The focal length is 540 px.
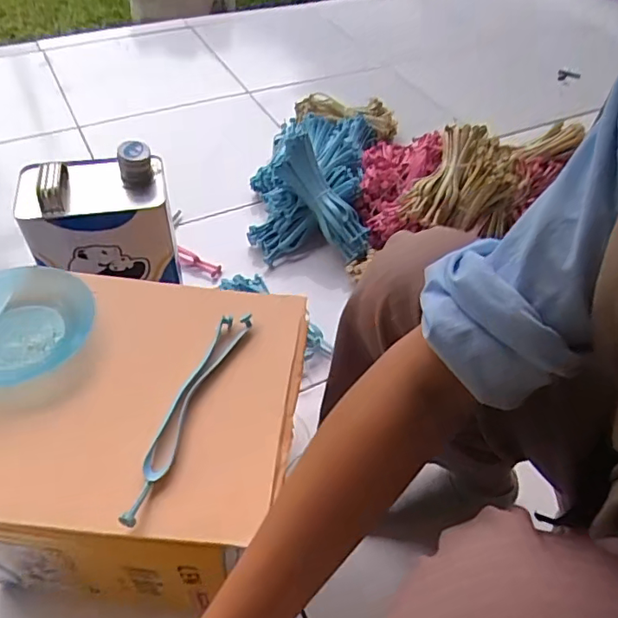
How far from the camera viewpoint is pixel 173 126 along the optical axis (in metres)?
1.216

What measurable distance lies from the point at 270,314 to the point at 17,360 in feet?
0.721

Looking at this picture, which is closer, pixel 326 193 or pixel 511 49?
pixel 326 193

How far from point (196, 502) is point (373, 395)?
175 millimetres

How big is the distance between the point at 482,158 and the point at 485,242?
1.810 ft

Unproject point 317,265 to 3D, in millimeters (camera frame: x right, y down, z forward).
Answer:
(14, -75, 917)

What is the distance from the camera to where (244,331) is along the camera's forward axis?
48.2 centimetres

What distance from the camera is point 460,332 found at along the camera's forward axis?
0.268 m

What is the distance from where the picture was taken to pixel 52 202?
1.936 ft

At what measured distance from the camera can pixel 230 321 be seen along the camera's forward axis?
48.7 centimetres

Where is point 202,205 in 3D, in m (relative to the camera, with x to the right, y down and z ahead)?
(-0.312, -0.304, 1.575)

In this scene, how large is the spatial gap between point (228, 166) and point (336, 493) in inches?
51.96

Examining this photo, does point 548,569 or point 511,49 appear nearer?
point 548,569

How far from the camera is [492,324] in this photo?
10.00 inches

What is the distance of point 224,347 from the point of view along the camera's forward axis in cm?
47.4

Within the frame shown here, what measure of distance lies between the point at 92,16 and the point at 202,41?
103.4 cm

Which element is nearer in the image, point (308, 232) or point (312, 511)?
point (312, 511)

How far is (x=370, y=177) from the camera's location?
893mm

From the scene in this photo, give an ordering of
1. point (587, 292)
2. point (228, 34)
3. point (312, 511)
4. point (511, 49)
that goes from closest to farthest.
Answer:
point (587, 292) → point (312, 511) → point (228, 34) → point (511, 49)

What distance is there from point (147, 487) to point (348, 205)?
0.596 meters

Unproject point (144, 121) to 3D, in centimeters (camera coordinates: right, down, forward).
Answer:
(-35.0, -39.8, 113.9)

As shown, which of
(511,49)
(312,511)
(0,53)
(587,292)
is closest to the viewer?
(587,292)

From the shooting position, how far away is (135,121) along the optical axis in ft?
3.744
